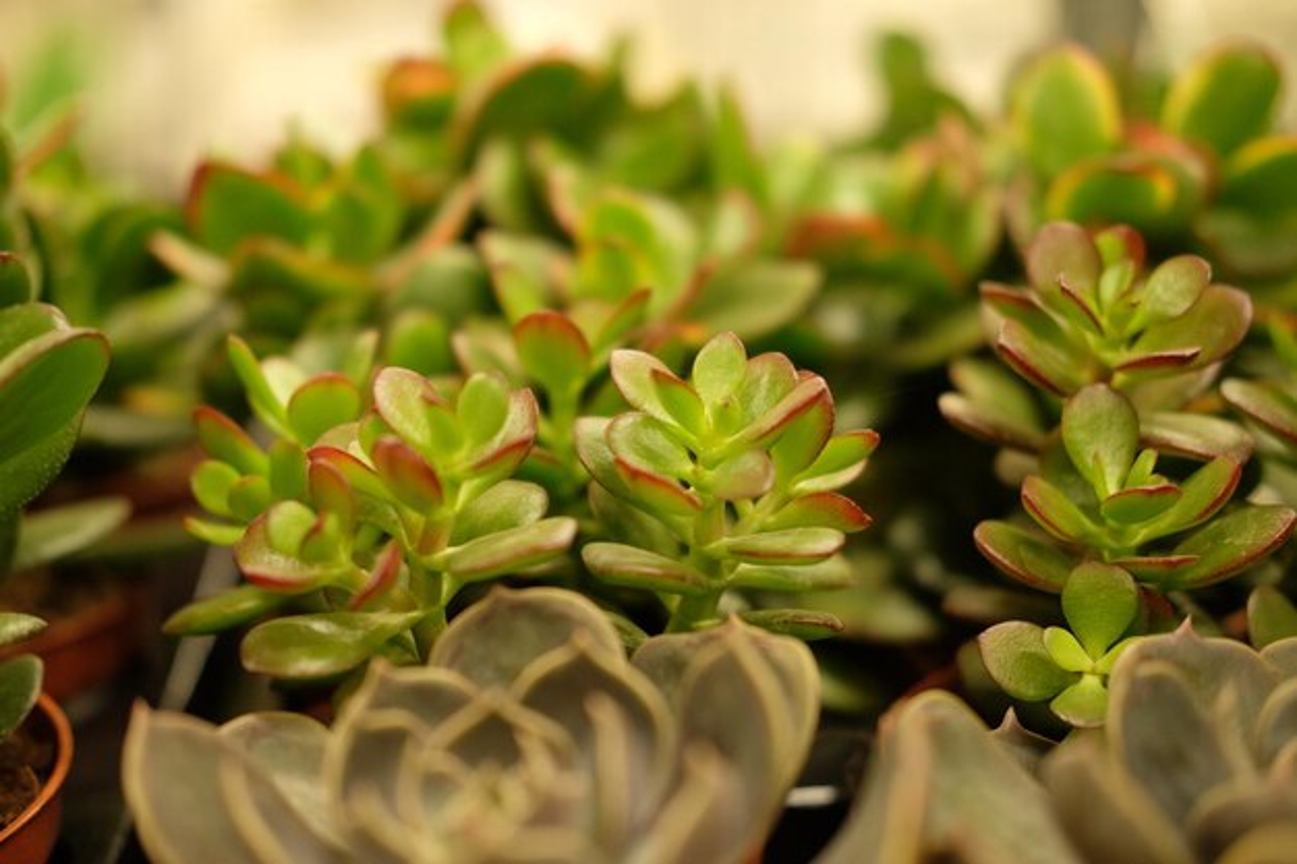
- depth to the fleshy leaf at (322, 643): 13.6 in.
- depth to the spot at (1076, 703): 13.3 in.
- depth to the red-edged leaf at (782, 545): 13.5 in.
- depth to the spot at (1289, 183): 17.8 in.
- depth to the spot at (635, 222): 18.0 in.
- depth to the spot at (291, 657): 13.5 in.
